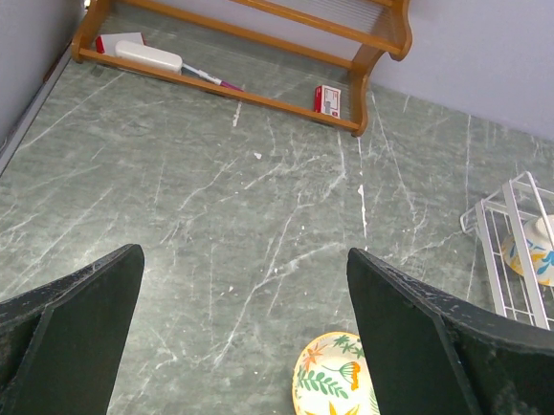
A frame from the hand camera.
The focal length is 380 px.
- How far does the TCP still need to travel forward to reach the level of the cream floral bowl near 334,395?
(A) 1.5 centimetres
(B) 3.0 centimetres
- B
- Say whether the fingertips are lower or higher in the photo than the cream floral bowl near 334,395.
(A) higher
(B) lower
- A
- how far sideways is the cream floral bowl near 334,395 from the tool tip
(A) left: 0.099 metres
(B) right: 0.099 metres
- B
